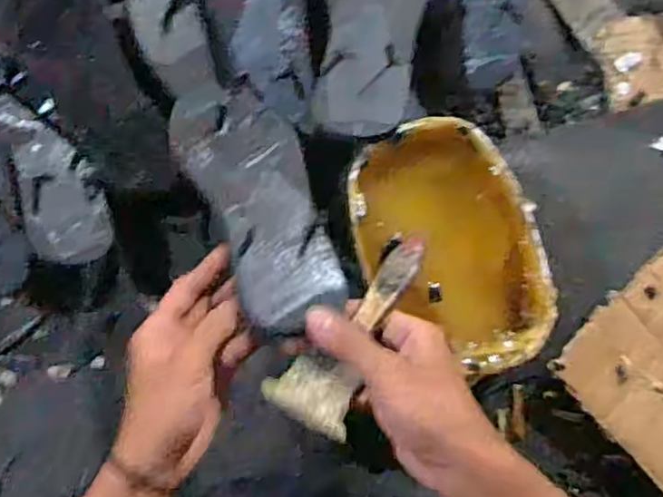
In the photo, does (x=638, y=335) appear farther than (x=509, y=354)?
Yes

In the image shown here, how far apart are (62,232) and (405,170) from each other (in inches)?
10.98

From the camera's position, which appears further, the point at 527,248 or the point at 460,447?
the point at 527,248

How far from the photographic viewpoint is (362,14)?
1.763 feet

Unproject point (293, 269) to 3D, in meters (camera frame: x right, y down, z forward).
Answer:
(-0.026, 0.014, 0.434)

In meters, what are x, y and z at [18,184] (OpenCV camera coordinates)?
(-0.256, -0.052, 0.515)

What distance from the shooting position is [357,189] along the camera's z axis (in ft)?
1.68

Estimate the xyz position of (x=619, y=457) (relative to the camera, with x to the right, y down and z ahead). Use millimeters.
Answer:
(231, 169, 563)

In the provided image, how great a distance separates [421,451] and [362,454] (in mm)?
194

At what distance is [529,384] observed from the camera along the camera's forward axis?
1.889 ft

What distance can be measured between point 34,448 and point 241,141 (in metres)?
0.33

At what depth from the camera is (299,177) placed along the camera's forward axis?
1.594 feet

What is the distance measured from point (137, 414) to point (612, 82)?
0.50 metres

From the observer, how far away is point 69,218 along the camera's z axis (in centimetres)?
51.8

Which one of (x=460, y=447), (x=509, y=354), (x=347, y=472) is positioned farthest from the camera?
(x=347, y=472)

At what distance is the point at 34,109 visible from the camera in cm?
53.4

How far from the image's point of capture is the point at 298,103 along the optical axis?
527 mm

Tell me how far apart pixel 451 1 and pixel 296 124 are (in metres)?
0.19

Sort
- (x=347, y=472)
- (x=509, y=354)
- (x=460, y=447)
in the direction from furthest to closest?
(x=347, y=472)
(x=509, y=354)
(x=460, y=447)

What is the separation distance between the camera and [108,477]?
1.235 feet

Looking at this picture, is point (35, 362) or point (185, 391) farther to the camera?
point (35, 362)

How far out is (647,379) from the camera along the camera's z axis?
576mm

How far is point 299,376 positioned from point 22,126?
328mm
